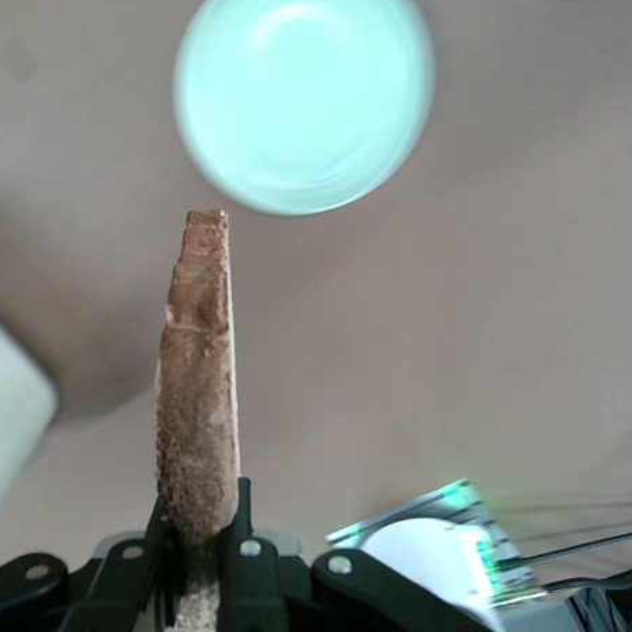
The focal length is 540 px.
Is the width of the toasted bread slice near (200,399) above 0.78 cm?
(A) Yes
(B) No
(A)
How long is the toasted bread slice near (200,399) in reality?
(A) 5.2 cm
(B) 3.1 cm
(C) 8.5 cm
(C)
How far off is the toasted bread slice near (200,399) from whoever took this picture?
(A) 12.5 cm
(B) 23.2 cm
(A)
